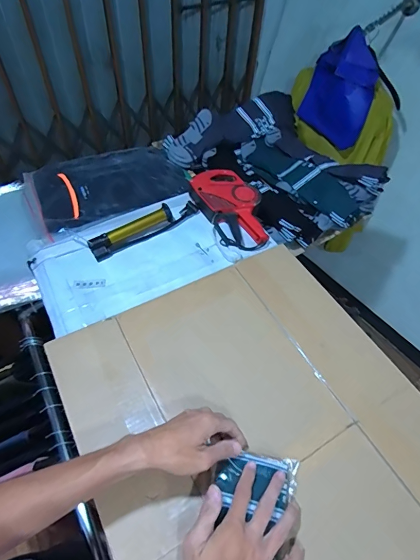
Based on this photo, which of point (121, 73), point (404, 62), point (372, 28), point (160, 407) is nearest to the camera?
point (160, 407)

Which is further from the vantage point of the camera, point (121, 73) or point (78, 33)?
point (121, 73)

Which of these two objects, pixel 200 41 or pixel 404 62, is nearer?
pixel 404 62

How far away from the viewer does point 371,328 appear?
1810mm

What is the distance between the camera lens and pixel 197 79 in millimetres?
1936

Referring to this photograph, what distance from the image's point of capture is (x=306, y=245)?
0.927 meters

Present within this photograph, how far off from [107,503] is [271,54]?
1.962 meters

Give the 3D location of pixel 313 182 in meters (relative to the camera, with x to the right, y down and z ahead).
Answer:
(0.287, -0.270, 1.014)

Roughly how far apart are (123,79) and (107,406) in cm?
168.2

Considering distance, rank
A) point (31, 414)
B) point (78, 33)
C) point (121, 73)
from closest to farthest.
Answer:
point (31, 414) < point (78, 33) < point (121, 73)

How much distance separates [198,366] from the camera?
0.616 m

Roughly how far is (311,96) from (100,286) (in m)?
1.154

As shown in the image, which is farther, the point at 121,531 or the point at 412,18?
the point at 412,18

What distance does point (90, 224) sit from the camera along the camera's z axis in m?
0.818

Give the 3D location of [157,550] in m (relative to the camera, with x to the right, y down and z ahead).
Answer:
(-0.066, 0.342, 0.462)

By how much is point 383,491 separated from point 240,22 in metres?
2.042

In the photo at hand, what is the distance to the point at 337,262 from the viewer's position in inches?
71.39

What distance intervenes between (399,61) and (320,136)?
36.5 centimetres

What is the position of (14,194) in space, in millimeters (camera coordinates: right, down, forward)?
(-531, -233, 995)

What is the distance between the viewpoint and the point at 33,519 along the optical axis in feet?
1.307

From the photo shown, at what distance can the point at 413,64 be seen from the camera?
134.1cm

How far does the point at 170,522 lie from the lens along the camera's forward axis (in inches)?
18.89

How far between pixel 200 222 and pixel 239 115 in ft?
1.457
